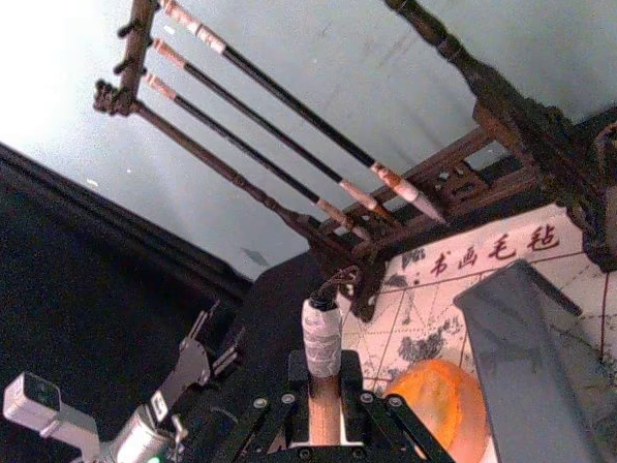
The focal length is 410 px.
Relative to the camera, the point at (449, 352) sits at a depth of 32 centimetres.
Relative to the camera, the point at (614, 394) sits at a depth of 21 centimetres.
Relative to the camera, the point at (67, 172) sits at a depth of 93 centimetres.
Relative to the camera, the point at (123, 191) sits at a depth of 90 centimetres.
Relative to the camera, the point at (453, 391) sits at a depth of 28 centimetres.
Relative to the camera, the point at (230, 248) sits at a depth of 94 centimetres.
